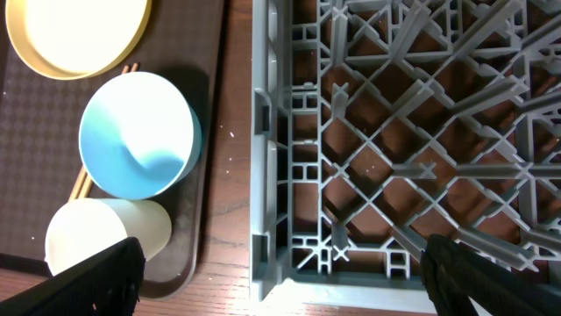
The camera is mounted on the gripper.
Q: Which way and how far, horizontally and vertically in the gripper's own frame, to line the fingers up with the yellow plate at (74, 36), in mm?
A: left: 242mm, up: 62mm
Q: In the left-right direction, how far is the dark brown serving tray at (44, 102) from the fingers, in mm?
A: left: 282mm
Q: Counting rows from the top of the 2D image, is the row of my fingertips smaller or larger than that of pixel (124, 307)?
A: smaller
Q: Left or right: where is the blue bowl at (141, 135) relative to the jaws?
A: left
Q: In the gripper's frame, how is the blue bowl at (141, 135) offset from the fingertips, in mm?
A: left: 150mm, down: 36mm, forward: 218mm
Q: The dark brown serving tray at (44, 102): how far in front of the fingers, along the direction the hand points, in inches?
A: ~10.3in
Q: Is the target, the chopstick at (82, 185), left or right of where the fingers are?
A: left
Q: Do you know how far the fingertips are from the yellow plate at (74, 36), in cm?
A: ~38.1cm
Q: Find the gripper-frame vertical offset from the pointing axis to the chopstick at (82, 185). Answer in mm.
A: down: 92mm
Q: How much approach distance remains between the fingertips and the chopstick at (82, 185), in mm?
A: ~205mm
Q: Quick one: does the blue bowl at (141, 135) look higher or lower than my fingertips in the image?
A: higher
